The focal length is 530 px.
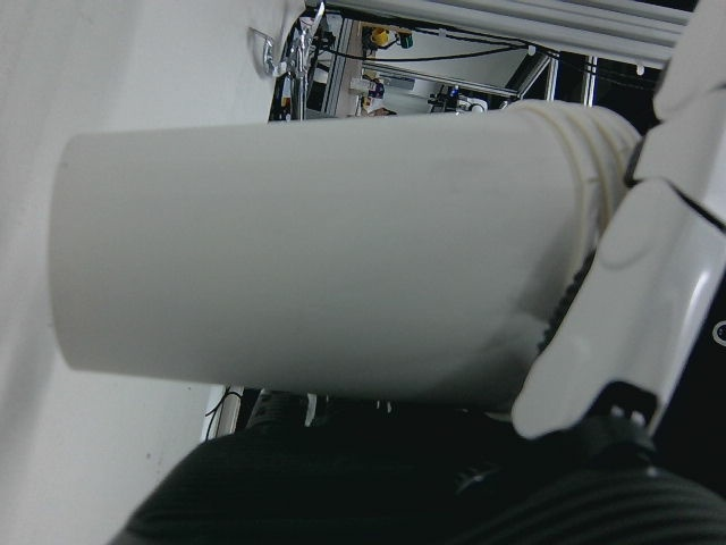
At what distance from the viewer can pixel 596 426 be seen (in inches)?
2.92

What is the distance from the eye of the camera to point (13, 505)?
220 millimetres

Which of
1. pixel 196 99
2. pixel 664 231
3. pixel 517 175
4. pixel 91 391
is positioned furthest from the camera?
pixel 196 99

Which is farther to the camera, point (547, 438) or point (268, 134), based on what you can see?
point (268, 134)

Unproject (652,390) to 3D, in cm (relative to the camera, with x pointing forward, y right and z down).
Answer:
(7.4, 4.1, 1.6)

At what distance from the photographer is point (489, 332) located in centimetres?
10.2

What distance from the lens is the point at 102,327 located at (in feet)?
0.380

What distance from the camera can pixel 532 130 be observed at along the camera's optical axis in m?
0.103

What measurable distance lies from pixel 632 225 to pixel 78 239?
10.5 centimetres

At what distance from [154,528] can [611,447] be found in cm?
6.4

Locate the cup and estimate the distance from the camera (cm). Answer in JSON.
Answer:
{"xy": [307, 261], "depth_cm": 10.2}

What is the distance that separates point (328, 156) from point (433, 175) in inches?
0.87

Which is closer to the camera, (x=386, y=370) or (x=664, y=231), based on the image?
(x=664, y=231)

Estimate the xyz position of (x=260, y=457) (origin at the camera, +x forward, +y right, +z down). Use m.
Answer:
(0.086, -0.017, 0.030)

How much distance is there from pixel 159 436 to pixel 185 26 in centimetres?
28.7

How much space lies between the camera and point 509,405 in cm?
11.7

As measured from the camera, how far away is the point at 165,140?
11.7 centimetres

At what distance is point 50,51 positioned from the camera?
19.1cm
